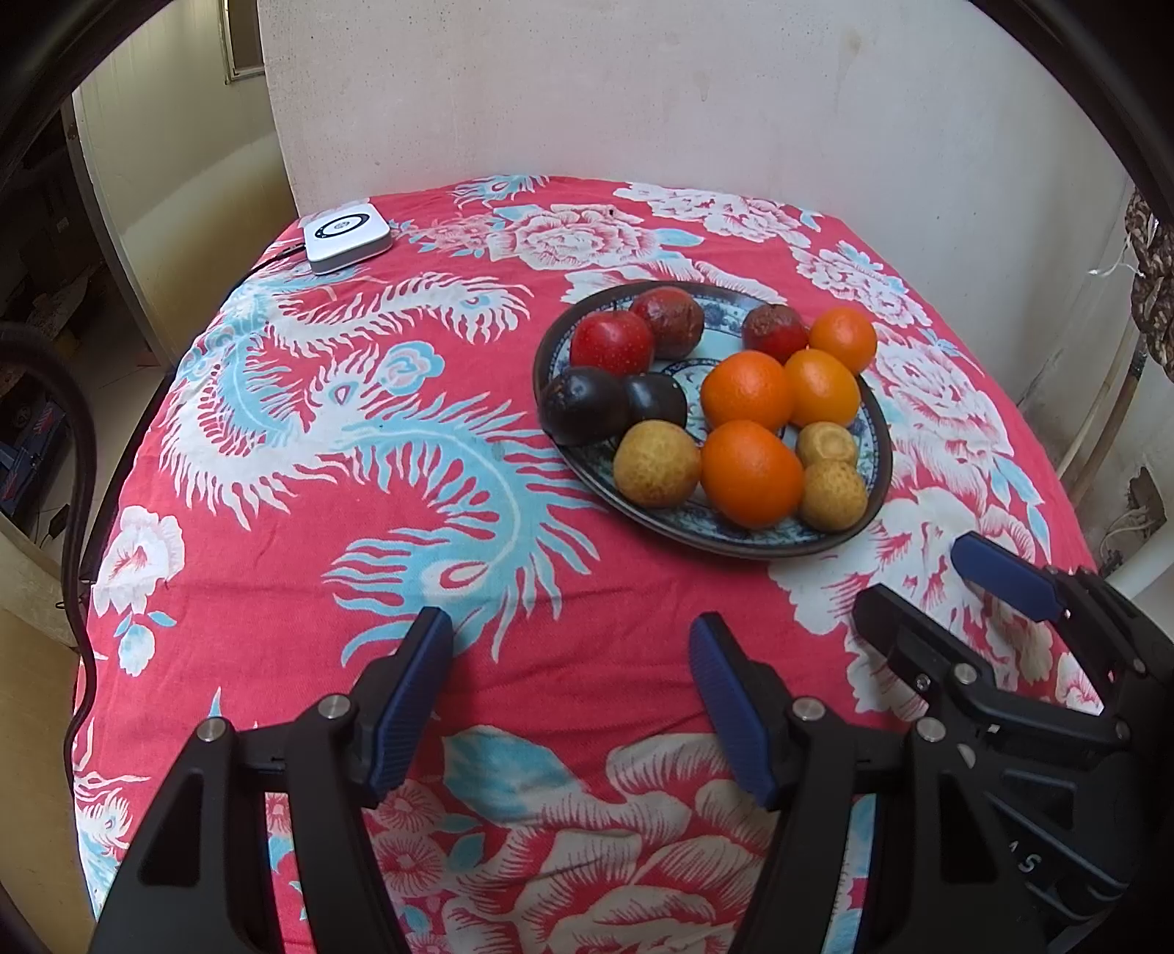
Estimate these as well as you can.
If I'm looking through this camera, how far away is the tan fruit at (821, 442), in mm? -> 138 millimetres
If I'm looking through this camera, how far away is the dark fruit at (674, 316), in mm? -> 160 millimetres
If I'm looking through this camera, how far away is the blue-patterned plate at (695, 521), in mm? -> 136 millimetres
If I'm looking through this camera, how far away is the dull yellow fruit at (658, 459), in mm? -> 121 millimetres
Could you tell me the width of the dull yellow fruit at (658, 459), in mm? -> 25 millimetres
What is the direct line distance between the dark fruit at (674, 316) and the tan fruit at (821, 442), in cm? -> 7 centimetres
